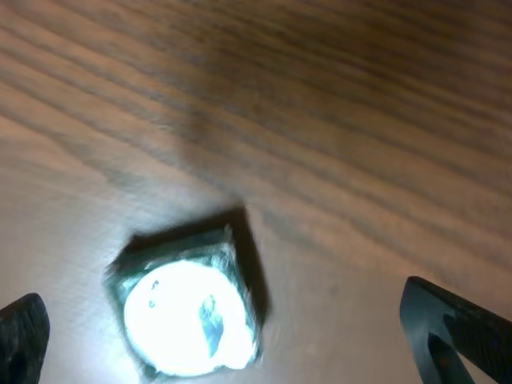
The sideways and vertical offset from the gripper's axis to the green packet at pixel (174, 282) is 0.7 in left and 1.2 in down.
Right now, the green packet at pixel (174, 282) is 2.5 in from the gripper tips.
